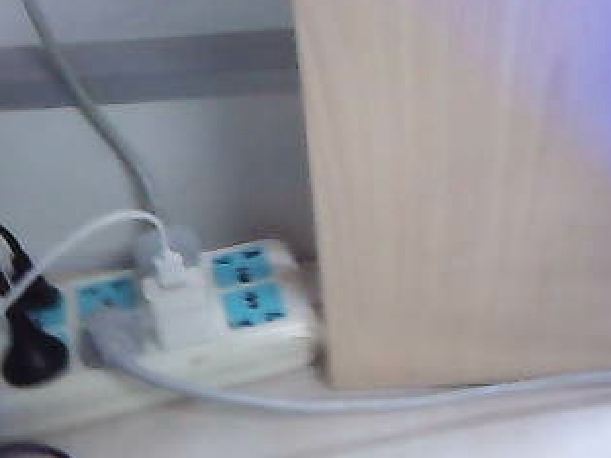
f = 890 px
Checking: how far is pixel (600, 28) from my camera right now (cm)?
Around 38.3 centimetres

Along the viewing direction, how far away is pixel (384, 157) (cm)?
Around 42.2 centimetres

In this picture, how far from the camera is pixel (408, 63) (cm)?
Around 39.4 centimetres

Estimate how far from the lens pixel (282, 132) is. (Unit: cm)
Around 56.1 centimetres

Let me check the distance from pixel (282, 132) to pixel (408, 63). (Unit: cm)
Around 17.8 centimetres

Estimate how far from the lens pixel (138, 425) is. (Unit: cm)
Around 50.4 centimetres

